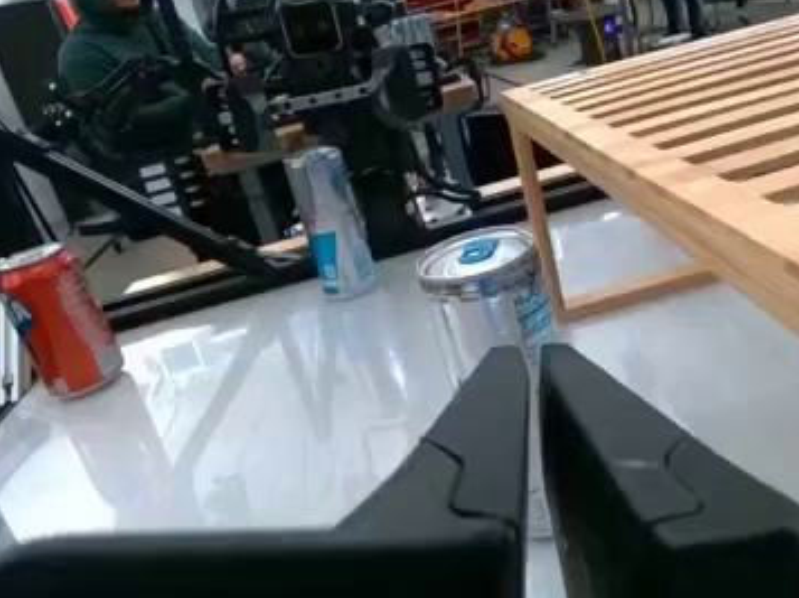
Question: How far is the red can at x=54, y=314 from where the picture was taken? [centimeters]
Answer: 58.3 centimeters.

